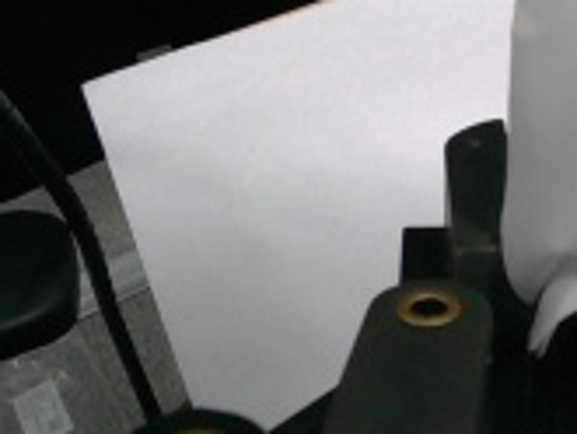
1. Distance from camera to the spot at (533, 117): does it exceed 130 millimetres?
no
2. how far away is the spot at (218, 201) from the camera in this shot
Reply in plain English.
The range from the camera to the spot at (218, 201) is 313 millimetres.
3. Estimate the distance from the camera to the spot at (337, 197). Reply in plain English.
The depth at the spot at (337, 197) is 298 millimetres.
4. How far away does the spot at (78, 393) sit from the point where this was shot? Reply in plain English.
From where the picture was taken, the spot at (78, 393) is about 1130 millimetres away.
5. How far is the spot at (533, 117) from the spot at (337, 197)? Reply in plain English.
Straight-line distance, the spot at (533, 117) to the spot at (337, 197): 223 millimetres.
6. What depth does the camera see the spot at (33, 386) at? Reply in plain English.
Judging by eye, the spot at (33, 386) is 1157 millimetres from the camera.
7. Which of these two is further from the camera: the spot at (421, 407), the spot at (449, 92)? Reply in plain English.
Depth comparison of the spot at (421, 407) and the spot at (449, 92): the farther is the spot at (449, 92).
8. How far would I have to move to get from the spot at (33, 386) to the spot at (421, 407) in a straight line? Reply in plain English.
The segment joining the spot at (33, 386) and the spot at (421, 407) has a length of 1168 millimetres.
